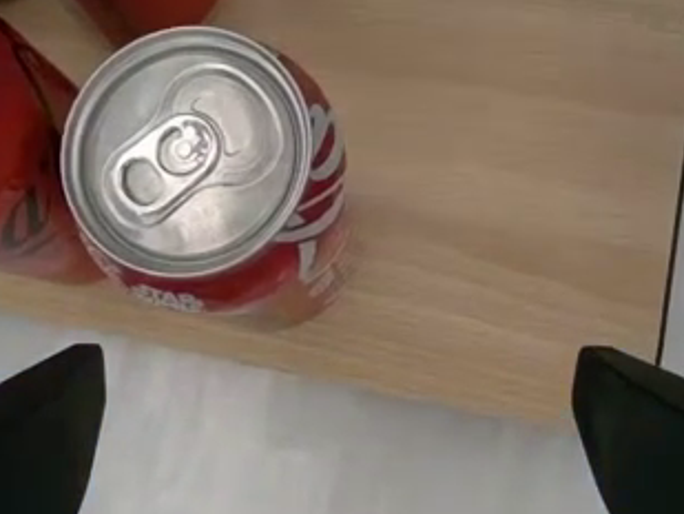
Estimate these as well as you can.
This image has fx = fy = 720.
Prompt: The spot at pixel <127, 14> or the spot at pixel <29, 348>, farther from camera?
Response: the spot at pixel <29, 348>

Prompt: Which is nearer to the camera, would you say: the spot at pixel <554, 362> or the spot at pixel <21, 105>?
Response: the spot at pixel <21, 105>

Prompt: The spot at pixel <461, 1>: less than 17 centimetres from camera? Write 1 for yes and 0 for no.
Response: 0

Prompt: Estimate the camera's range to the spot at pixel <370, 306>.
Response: 25.9 centimetres

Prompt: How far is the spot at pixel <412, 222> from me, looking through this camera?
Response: 26.3 centimetres

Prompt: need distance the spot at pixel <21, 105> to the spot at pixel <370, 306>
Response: 14.0 centimetres

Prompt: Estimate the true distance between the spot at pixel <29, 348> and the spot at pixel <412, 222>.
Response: 18.0 centimetres

